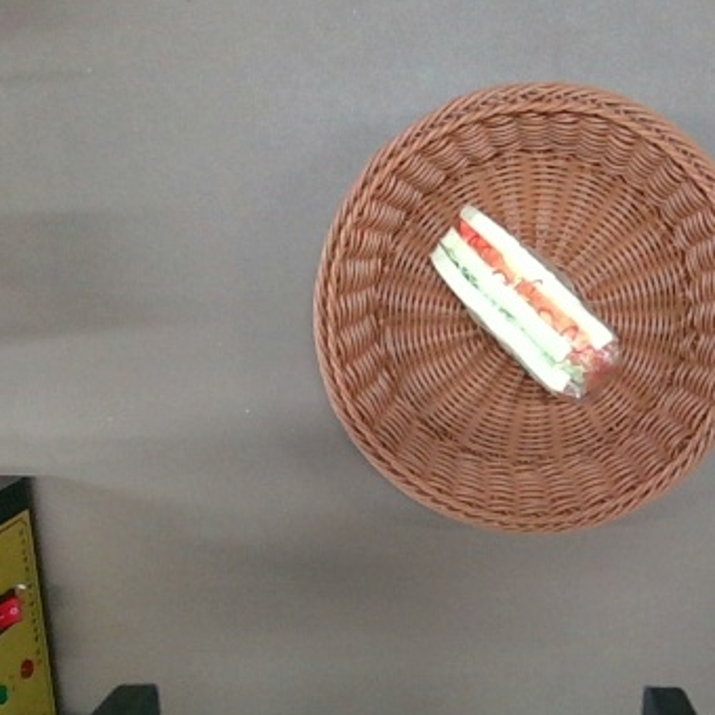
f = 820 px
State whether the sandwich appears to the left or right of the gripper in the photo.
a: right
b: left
a
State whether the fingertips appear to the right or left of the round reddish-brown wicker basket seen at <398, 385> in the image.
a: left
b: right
b
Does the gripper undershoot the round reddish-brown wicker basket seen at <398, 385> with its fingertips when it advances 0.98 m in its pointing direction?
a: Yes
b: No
b
